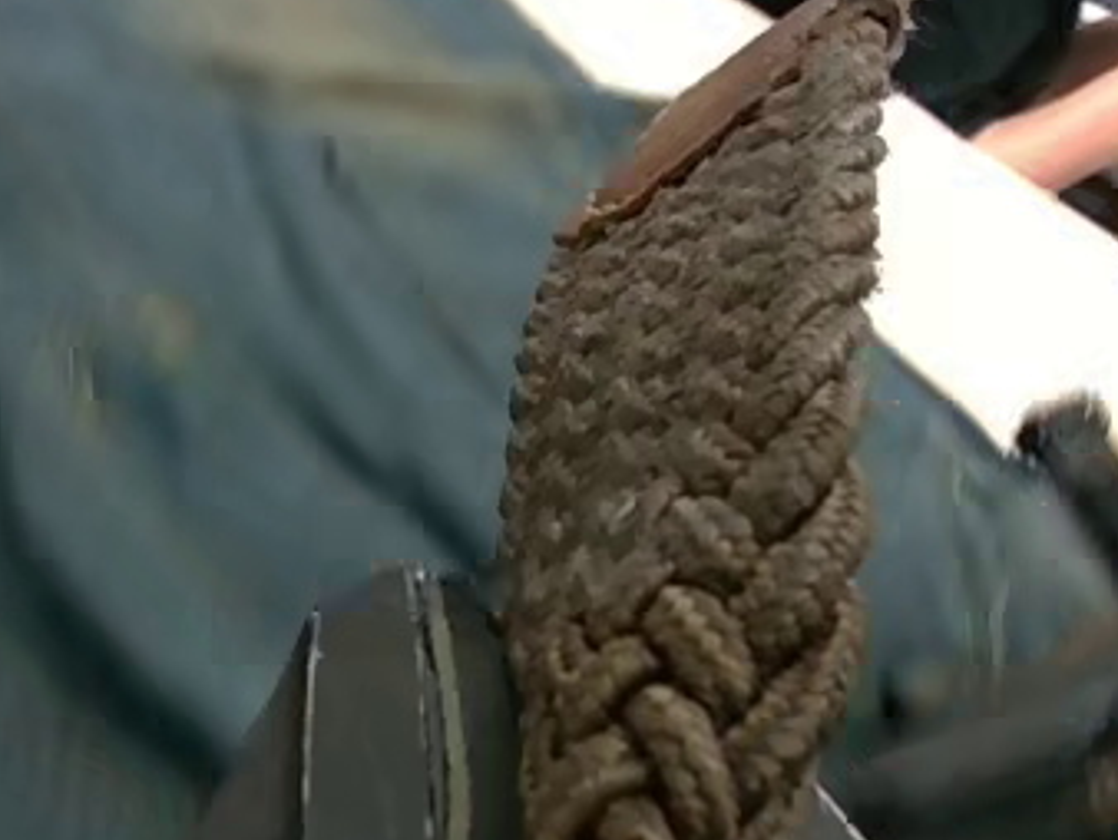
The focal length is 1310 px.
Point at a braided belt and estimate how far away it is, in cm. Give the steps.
Position in the image: (689, 593)
Endpoints: (508, 642), (855, 671)
Size in the image = √((855 − 508)² + (671 − 642)²) = 348 px
Real size ≈ 1.8 cm
Depth = focal length × real size / size in the image = 1310 × 1.8 / 348 = 6.8 cm
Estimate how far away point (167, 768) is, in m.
0.184
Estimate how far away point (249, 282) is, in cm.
29.8
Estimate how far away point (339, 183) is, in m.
0.355
